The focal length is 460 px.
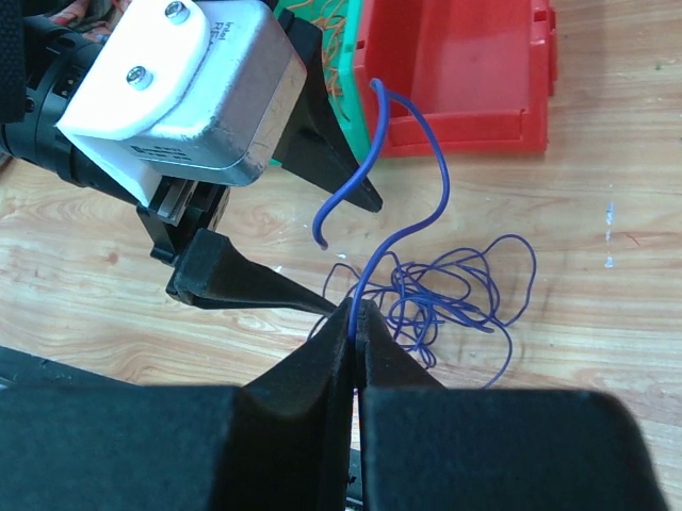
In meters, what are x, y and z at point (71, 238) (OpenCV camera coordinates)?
(-0.303, -0.019, 0.541)

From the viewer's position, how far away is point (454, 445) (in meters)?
0.031

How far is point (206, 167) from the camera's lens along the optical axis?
0.405 feet

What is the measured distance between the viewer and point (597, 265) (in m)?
0.272

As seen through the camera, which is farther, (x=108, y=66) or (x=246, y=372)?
(x=246, y=372)

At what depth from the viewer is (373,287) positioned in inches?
13.43

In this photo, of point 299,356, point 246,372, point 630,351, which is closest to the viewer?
point 299,356

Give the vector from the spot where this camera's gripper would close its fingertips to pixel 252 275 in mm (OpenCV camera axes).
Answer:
(-43, -10, 47)

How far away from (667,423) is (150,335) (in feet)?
1.358

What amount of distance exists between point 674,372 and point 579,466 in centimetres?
27.6

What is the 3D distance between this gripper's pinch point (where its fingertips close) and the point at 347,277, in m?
0.207

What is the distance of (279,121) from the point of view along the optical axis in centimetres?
12.7

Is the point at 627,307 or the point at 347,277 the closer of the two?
the point at 627,307

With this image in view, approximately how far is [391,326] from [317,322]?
6.4cm

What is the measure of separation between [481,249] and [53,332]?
18.22 inches

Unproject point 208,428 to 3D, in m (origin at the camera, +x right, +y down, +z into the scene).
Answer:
(-0.009, 0.012, 0.033)

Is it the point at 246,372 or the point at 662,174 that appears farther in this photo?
the point at 246,372

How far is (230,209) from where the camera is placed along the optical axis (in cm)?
43.3

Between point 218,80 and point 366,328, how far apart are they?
69 millimetres

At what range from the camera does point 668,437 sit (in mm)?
235

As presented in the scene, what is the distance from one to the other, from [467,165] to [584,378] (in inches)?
6.43

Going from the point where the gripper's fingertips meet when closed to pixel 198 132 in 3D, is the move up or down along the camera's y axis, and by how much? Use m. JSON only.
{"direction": "up", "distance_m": 0.047}

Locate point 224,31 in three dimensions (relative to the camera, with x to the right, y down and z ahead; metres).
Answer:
(-0.027, -0.052, 0.109)

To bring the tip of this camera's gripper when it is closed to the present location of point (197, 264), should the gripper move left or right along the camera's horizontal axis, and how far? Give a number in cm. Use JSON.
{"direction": "left", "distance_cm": 5.6}

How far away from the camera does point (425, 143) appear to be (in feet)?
1.014

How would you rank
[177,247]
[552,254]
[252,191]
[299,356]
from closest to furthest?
[299,356], [177,247], [552,254], [252,191]

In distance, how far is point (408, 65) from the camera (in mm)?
355
